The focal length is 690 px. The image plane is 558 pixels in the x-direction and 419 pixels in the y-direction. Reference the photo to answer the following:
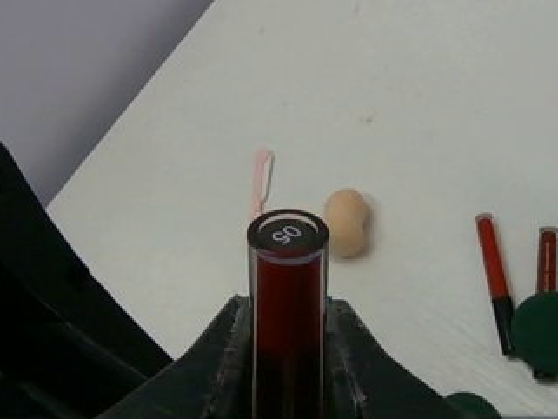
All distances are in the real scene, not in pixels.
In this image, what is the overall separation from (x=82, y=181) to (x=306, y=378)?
65.7 centimetres

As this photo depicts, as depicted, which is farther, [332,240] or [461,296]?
[332,240]

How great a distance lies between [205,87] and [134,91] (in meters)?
0.131

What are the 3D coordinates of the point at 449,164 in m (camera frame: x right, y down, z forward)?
(0.132, -0.035, 0.528)

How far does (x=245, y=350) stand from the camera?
0.370 ft

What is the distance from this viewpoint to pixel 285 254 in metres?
0.116

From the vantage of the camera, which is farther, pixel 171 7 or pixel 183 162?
pixel 171 7

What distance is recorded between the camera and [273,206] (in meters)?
0.594

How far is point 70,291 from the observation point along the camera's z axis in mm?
168

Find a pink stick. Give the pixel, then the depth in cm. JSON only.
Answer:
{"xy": [261, 174], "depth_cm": 61.8}

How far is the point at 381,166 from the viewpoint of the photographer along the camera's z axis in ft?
1.831

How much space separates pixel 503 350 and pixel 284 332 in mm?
354

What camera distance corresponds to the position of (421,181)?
1.749 feet

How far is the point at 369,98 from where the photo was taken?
59.9 cm

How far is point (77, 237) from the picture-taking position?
702 millimetres

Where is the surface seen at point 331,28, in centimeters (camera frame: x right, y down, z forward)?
(5.1, -17.5, 66.4)

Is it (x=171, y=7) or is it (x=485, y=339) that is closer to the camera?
(x=485, y=339)

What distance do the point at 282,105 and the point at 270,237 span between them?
0.536m
